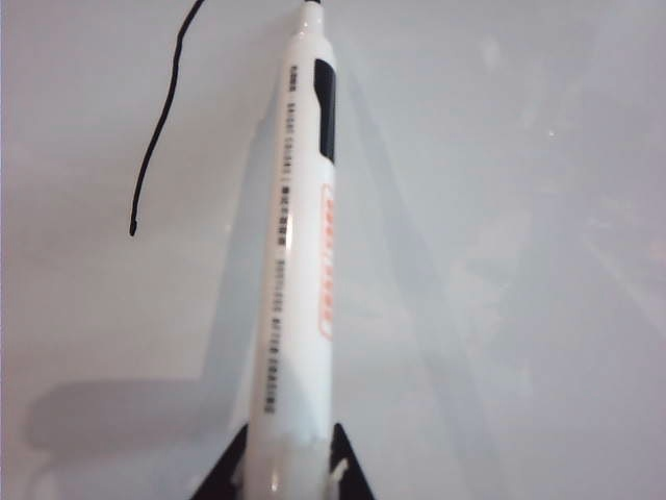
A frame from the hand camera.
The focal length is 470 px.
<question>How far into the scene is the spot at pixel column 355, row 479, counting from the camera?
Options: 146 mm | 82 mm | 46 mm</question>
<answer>82 mm</answer>
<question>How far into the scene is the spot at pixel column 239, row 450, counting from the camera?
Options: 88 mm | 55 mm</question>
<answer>88 mm</answer>
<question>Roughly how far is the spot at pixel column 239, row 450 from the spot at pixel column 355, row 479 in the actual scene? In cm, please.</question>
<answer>2.2 cm.</answer>
